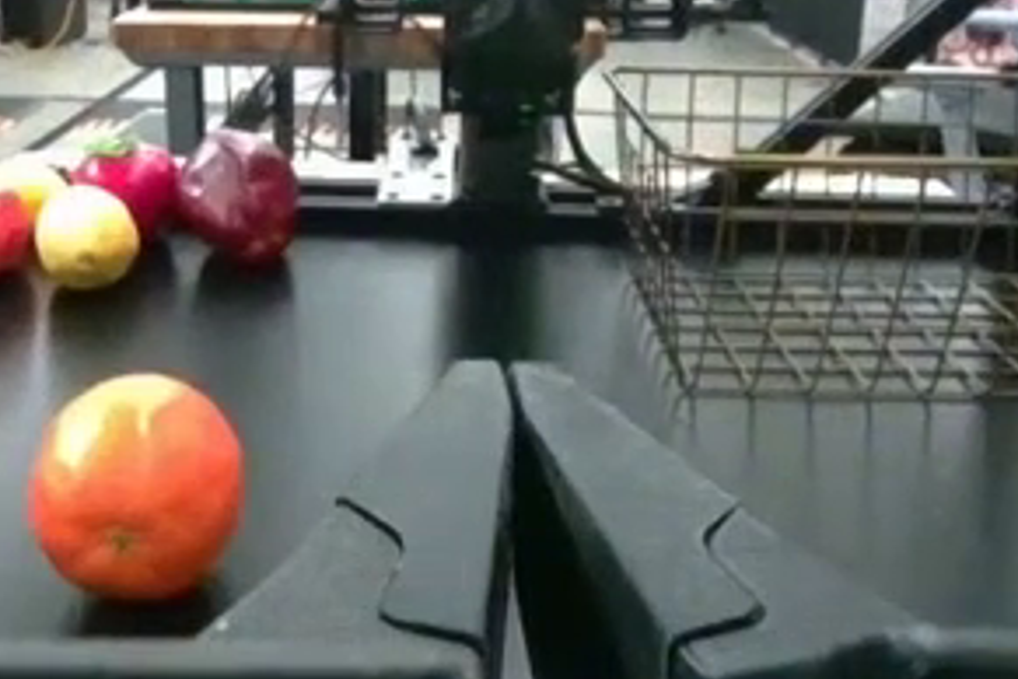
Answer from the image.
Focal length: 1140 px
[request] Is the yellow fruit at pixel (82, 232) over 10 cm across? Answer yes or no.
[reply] No.
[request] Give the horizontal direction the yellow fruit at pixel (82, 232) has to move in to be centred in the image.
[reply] right
